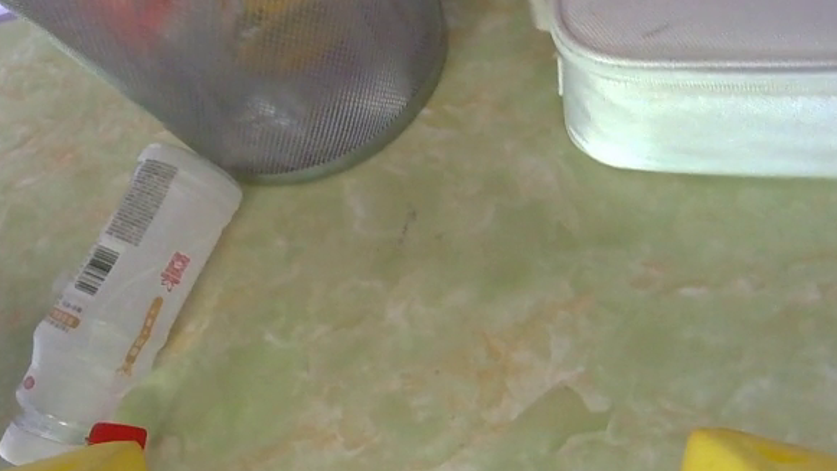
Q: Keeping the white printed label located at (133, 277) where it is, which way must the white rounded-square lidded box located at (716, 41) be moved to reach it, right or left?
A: left
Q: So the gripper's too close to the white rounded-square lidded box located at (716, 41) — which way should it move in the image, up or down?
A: down
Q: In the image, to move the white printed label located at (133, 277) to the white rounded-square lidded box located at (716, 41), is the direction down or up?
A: up
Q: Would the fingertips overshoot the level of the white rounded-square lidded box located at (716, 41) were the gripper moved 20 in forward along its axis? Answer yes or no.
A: yes
